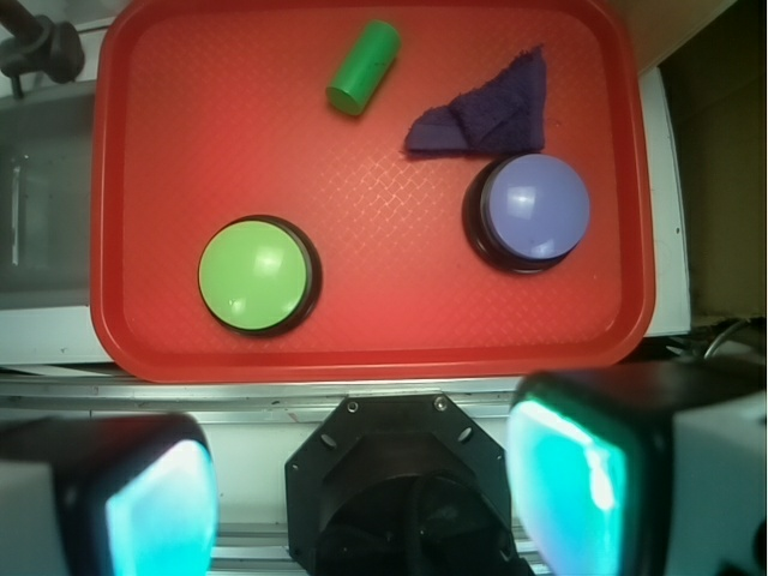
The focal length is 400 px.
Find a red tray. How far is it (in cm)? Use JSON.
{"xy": [145, 348], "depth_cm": 27.6}
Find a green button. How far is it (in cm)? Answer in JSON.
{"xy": [253, 274], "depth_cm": 24.9}
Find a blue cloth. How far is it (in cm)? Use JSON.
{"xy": [486, 114], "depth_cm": 26.6}
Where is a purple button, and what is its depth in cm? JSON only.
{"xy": [528, 208], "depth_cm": 25.5}
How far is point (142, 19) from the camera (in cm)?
28.1
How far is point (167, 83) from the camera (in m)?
0.286
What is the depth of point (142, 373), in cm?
26.1
